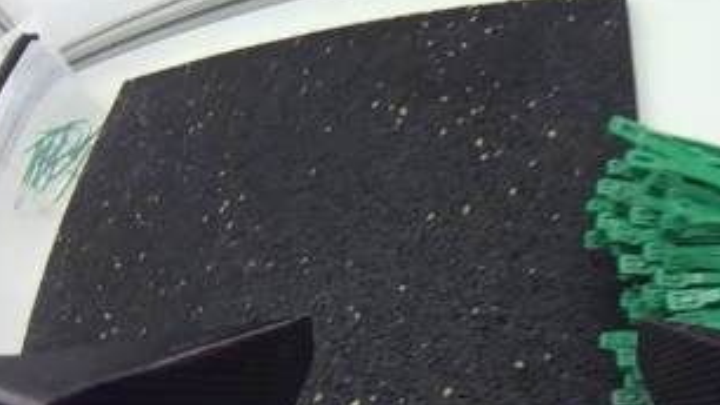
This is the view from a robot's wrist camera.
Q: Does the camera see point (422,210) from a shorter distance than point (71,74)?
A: Yep
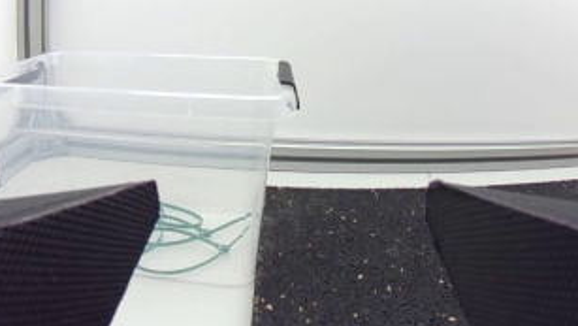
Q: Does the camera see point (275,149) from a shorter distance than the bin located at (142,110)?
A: Nope
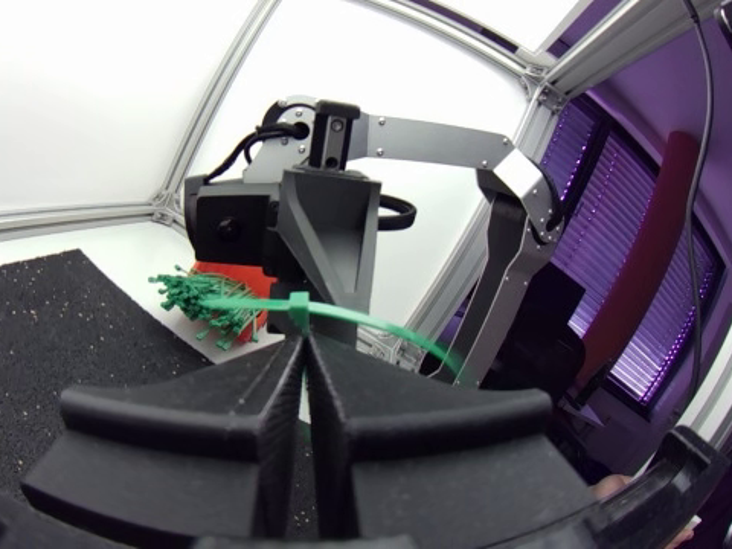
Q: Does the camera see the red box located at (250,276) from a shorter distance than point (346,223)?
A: Nope
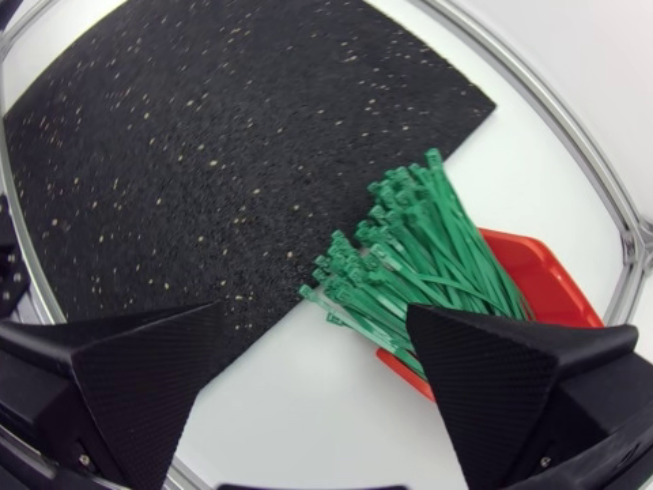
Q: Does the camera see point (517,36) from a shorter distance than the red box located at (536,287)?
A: Nope
